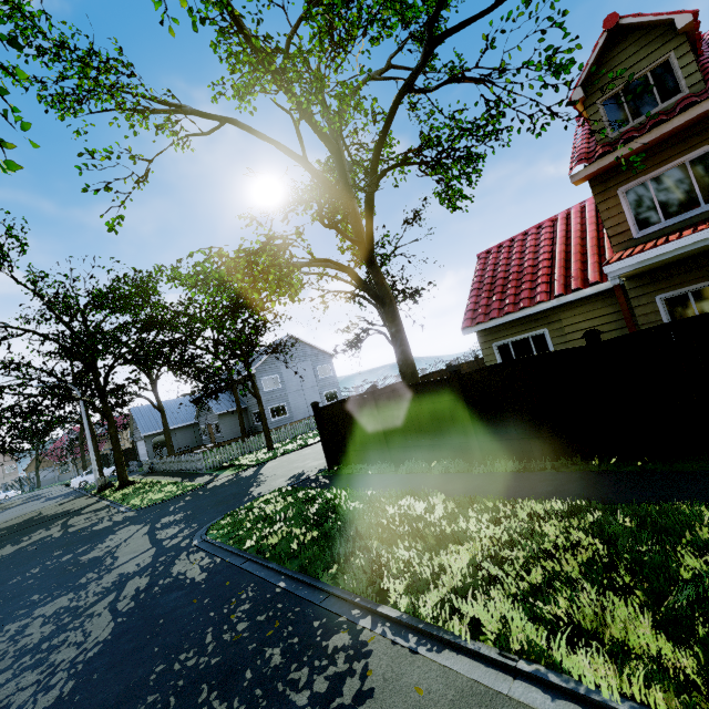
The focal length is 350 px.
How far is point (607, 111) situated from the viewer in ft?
30.8

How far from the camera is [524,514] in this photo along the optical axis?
506 centimetres

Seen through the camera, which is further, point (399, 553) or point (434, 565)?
point (399, 553)

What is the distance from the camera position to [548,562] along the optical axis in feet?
12.8

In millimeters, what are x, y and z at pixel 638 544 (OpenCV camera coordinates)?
(3001, 2007, 3744)

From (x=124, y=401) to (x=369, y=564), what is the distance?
30.9 m

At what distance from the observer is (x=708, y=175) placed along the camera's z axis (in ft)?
27.1

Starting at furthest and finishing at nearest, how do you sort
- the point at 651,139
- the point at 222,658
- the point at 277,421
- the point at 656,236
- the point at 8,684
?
1. the point at 277,421
2. the point at 656,236
3. the point at 651,139
4. the point at 8,684
5. the point at 222,658

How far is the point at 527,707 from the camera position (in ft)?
8.49

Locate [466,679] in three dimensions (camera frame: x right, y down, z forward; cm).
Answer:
(93, 270, 294)

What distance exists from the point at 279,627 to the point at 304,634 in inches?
16.7

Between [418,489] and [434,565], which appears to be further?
[418,489]

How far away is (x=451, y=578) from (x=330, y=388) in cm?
3681

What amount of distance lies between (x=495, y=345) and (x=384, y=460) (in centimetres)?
643

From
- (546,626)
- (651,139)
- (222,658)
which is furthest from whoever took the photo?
(651,139)

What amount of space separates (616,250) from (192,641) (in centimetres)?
1233

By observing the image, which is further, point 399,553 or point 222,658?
point 399,553

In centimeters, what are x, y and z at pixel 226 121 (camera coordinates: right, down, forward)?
(-460, -839, 1276)

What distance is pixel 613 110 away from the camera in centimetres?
930

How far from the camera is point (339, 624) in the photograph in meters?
4.06

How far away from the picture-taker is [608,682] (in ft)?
8.09

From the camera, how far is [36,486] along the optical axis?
61.0 m

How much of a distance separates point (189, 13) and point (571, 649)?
1111cm
